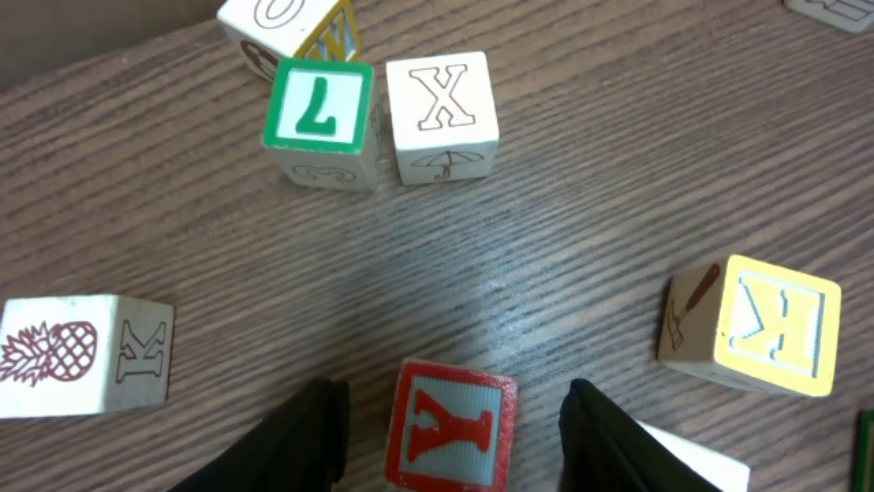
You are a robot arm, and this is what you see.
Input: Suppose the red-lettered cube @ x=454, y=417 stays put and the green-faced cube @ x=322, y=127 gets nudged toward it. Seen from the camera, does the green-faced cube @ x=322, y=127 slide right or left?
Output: right
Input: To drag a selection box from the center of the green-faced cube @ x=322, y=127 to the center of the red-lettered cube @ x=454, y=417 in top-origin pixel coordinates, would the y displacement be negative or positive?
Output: positive
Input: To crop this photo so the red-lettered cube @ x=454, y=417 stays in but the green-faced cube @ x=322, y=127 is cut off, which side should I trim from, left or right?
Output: left
